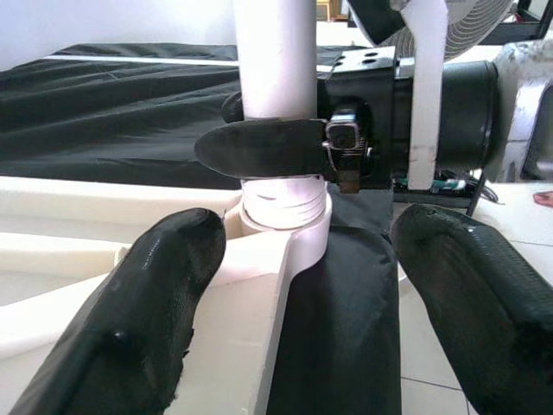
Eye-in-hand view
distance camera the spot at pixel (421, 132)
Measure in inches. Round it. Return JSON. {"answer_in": 5}
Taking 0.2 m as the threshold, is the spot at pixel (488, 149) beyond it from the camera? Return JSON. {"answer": false}
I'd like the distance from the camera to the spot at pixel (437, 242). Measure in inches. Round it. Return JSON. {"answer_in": 3}
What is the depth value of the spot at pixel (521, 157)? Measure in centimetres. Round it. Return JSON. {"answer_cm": 13}
